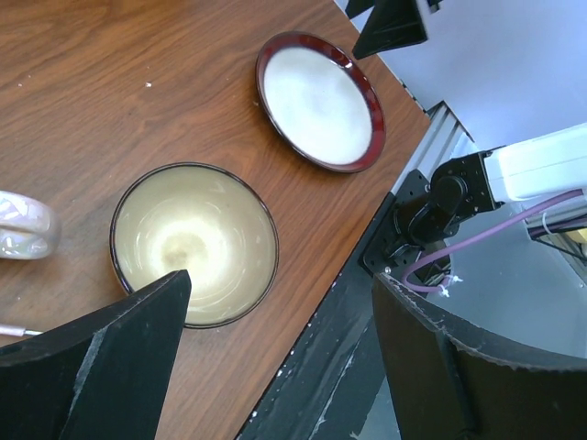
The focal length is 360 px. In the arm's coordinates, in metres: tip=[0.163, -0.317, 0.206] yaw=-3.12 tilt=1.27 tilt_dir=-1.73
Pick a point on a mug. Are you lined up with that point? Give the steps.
Mug: pixel (29, 224)
Where the gripper would land, going straight down: (173, 324)
Gap right in the image ≈ -0.103 m
Gap up in the image ≈ 0.039 m
Image right, in the arm's axes = (cos(yaw), sin(yaw)) = (cos(-3.12), sin(-3.12)) = (-1.000, -0.022)
Image up, in the arm's axes = (-sin(yaw), cos(yaw)) = (0.022, -1.000)
Move = gap right × image right + gap up × image up = -0.103 × (-1.000, -0.022) + 0.039 × (0.022, -1.000) = (0.104, -0.037) m
New position = tip + move = (0.163, -0.317) + (0.104, -0.037) = (0.267, -0.354) m
Distance to move = √(0.104² + (-0.037)²) = 0.110 m
Lined up (within 0.02 m)? 0.110 ≥ 0.02, so no
